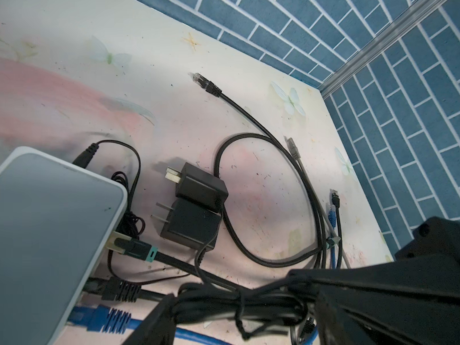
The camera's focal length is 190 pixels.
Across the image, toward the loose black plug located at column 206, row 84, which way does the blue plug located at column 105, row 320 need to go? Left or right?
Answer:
Right.
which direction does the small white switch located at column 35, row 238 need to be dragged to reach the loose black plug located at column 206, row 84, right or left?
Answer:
Right.
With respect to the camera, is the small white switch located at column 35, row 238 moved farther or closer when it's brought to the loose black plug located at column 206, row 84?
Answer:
Farther.
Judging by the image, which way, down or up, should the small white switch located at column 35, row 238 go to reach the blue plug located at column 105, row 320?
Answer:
Down.
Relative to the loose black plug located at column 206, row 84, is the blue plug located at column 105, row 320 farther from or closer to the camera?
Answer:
Closer.
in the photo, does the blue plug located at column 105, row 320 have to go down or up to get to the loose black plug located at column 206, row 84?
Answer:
Up.
